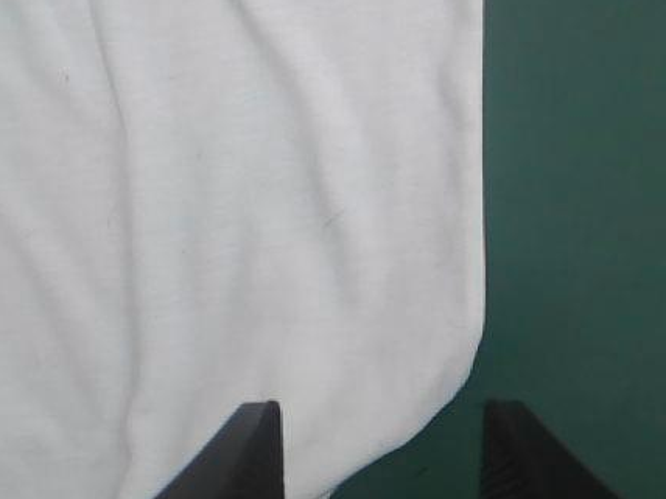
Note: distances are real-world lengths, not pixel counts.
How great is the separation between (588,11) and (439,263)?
105mm

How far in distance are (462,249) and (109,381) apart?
0.434ft

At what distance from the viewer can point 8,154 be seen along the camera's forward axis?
0.282 m

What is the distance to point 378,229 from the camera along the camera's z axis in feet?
0.868

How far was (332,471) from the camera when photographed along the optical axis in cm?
25.8

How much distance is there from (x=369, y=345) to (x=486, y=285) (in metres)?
0.048

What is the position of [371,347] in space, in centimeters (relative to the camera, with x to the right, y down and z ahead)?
(1.3, 3.3, 26.0)

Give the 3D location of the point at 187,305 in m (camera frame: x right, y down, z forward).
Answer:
(-0.051, 0.020, 0.275)

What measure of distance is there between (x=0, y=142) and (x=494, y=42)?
0.180 metres

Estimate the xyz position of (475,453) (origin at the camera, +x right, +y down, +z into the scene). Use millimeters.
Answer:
(50, 72, 271)

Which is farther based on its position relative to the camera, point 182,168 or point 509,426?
point 182,168

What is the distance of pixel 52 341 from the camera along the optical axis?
10.91 inches

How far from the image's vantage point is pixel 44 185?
280 mm

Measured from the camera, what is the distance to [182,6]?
279 millimetres

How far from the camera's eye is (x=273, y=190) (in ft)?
0.904

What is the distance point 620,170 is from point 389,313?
3.80 inches

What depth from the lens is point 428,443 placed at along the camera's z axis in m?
0.272

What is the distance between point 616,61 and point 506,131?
4.6 centimetres

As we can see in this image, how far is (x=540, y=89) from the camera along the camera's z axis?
0.272m

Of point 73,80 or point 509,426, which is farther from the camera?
point 73,80
